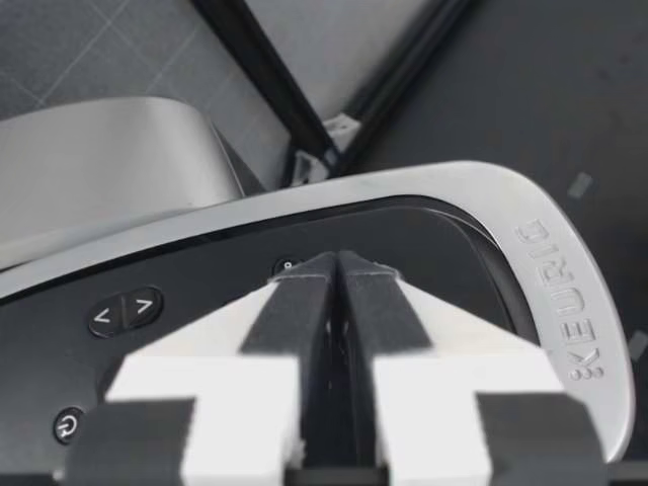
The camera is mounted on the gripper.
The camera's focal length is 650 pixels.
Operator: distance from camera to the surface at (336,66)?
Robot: I'd estimate 46 centimetres.
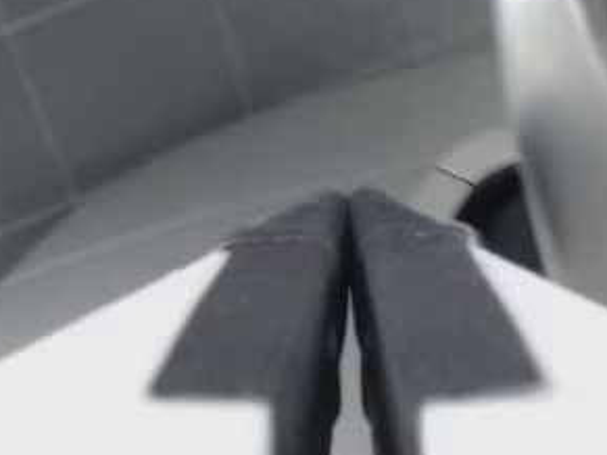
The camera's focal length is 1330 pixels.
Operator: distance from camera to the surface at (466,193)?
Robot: I'd estimate 26 centimetres.
